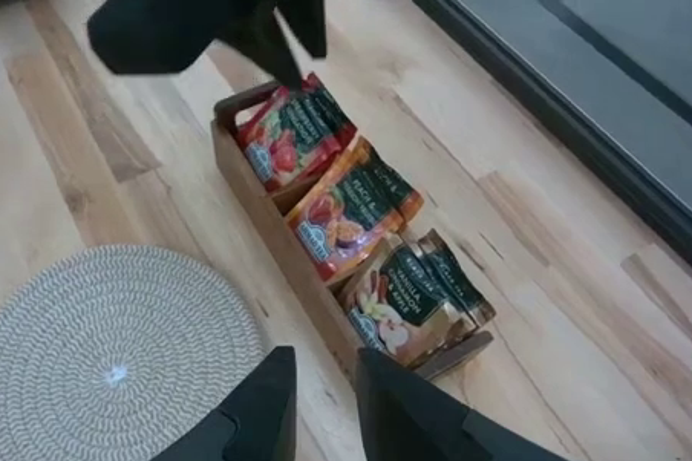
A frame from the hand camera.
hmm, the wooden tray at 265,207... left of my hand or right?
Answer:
left
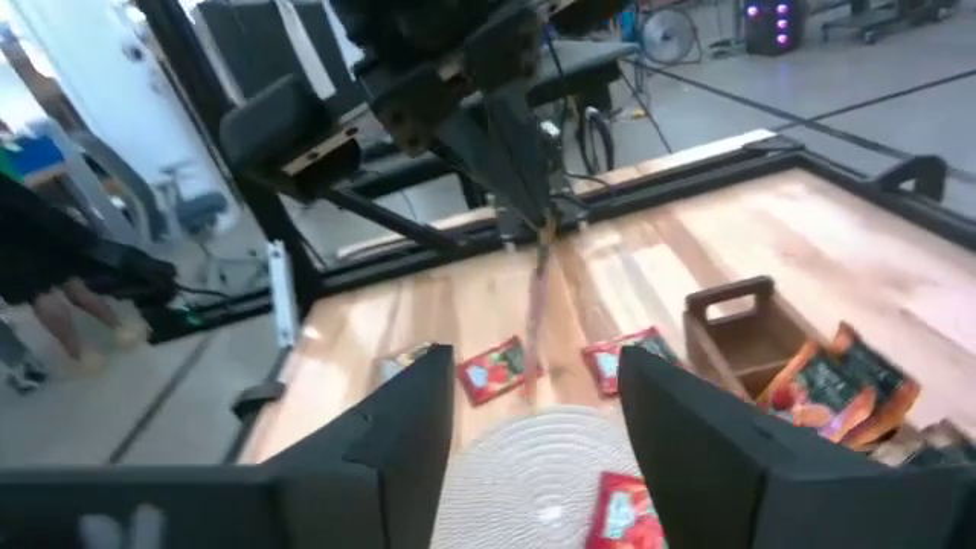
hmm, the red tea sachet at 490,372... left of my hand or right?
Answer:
left
